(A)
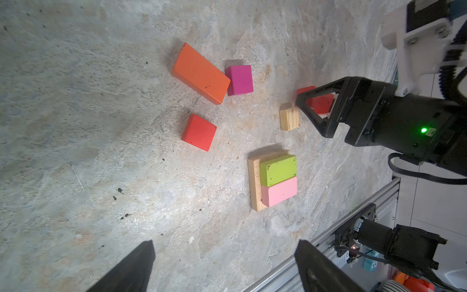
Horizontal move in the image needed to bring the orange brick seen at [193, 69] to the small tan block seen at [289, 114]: right.
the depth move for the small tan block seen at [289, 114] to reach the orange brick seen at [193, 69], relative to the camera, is closer
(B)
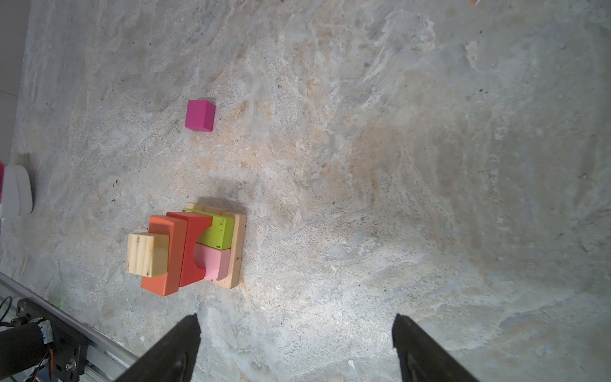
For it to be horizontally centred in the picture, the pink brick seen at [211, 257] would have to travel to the right.
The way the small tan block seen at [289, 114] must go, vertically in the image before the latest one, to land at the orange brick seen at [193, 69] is up.
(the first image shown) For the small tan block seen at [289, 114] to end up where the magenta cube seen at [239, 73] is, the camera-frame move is 8 centimetres to the left, 3 centimetres up and 5 centimetres back.
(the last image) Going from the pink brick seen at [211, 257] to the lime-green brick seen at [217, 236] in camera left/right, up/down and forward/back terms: 1 centimetre to the right, 2 centimetres up and 0 centimetres back.
